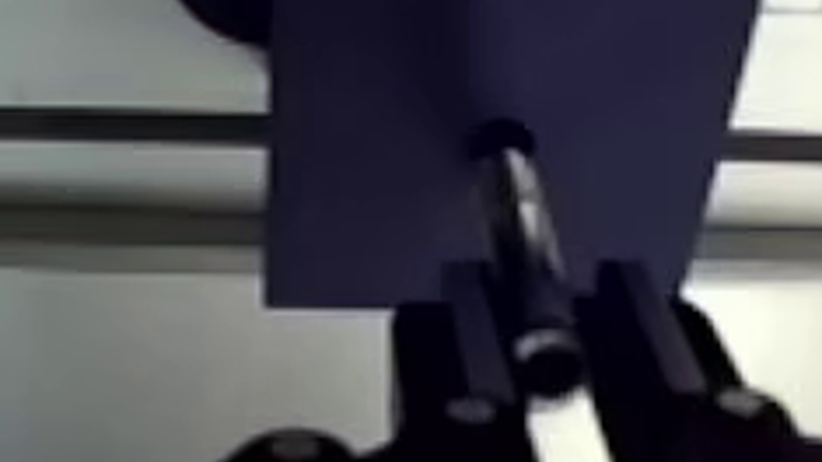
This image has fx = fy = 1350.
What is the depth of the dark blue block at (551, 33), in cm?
20.9
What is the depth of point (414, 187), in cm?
21.6
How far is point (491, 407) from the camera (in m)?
0.136
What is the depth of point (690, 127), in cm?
20.9
